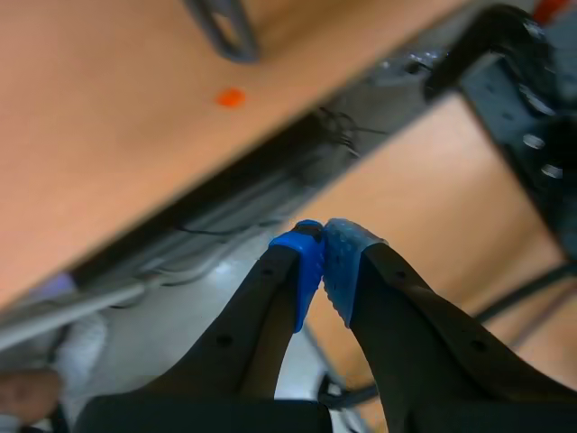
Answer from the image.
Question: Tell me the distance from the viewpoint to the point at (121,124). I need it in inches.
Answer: 15.3 inches, roughly.

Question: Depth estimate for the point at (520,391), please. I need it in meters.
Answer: Close to 0.056 meters.

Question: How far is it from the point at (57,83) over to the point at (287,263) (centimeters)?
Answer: My estimate is 42.4 centimeters.

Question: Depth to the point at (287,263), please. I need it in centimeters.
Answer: Close to 9.7 centimeters.

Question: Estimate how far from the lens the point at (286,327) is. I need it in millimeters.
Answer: The point at (286,327) sits about 98 millimeters away.

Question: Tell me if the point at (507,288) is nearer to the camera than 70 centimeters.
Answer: yes

